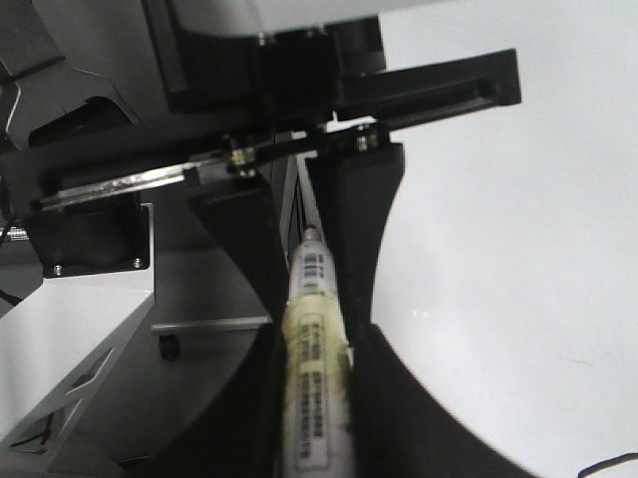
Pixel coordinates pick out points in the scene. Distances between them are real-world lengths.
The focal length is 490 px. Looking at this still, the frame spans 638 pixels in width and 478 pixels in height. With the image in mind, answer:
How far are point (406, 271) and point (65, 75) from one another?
0.30 meters

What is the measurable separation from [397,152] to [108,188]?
0.283ft

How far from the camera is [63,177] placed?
0.423 feet

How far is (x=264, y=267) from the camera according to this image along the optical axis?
0.546 feet

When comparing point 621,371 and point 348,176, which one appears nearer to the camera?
point 348,176

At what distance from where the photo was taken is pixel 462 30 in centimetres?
46.5

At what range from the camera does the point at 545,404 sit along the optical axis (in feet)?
0.90

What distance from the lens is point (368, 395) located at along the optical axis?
0.273 ft

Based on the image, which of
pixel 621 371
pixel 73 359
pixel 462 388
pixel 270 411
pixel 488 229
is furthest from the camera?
pixel 73 359

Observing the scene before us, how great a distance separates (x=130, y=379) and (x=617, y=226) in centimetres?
120.7

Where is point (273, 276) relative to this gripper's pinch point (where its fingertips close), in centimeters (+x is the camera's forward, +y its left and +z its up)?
(5.1, 1.8, 1.5)

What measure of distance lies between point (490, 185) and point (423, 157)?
0.07 m

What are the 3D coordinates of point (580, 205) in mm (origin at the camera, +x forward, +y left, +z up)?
(321, -168, 15)

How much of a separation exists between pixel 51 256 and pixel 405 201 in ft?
1.08

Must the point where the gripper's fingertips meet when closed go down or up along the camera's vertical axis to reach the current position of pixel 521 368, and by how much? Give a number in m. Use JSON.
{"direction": "down", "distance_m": 0.051}

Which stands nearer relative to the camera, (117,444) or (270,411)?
(270,411)

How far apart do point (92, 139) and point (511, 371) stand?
26.1 cm

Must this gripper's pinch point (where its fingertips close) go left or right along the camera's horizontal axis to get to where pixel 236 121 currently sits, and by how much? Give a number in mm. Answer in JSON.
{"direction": "left", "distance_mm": 24}

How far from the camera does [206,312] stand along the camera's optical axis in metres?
1.34

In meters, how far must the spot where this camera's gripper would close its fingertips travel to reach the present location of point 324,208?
0.06

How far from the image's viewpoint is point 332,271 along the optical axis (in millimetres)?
136

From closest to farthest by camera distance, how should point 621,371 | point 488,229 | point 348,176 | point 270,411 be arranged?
point 270,411 < point 348,176 < point 621,371 < point 488,229

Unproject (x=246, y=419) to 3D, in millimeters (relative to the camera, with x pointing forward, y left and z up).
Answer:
(75, 12, -29)

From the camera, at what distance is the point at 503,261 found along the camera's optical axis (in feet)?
1.08

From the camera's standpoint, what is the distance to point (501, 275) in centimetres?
32.4

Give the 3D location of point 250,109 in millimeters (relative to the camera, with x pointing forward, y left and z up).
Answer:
(130, 19, 32)

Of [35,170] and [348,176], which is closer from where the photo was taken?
[35,170]
